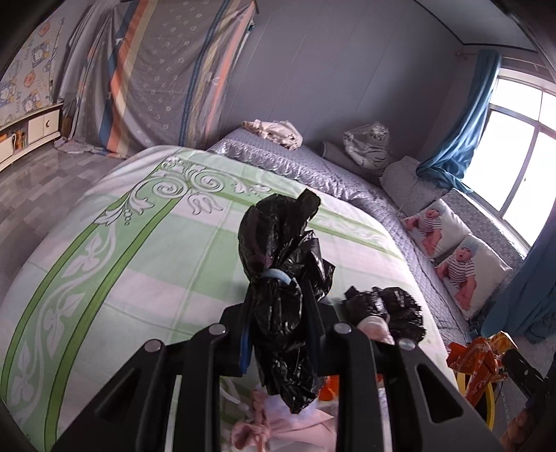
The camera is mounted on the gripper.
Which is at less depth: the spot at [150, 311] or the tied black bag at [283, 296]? the tied black bag at [283, 296]
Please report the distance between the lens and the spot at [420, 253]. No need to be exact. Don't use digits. one thousand twenty-six millimetres
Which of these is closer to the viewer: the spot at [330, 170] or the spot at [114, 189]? the spot at [114, 189]
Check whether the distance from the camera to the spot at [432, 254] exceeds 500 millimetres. yes
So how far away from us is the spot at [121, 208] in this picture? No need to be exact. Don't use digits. two hundred sixty-five millimetres
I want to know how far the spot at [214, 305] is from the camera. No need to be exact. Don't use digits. two hundred twenty-three millimetres
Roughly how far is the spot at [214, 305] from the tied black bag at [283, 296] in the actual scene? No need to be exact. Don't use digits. one hundred fifty-three millimetres
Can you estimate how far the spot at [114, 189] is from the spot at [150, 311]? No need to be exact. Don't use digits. two hundred forty-six millimetres
